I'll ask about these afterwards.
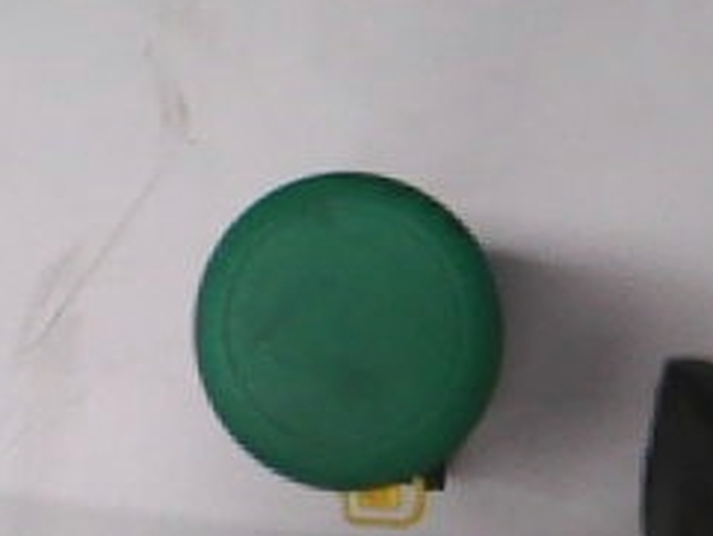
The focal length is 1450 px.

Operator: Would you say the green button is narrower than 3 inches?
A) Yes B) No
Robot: A
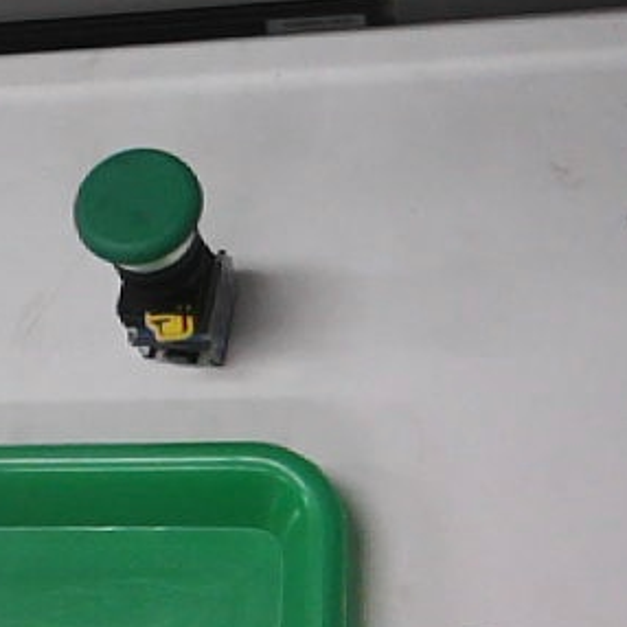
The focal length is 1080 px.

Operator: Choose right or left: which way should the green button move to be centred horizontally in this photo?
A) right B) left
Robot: A
